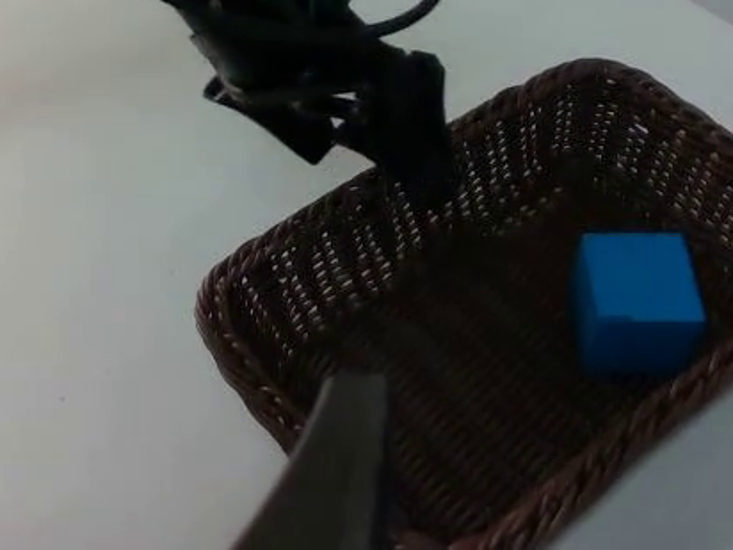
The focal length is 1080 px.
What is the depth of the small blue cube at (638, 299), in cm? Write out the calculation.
Physical span ≈ 6.9 cm
Edge pixels: (638, 234), (638, 374)
Span in the image = 374 − 234 = 140 px
Distance from the camera = focal length × physical span ÷ span in the image = 1080 × 6.9 ÷ 140 = 53.2 cm
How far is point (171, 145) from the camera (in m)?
0.668
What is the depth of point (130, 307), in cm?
58.2
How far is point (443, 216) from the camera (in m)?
0.589
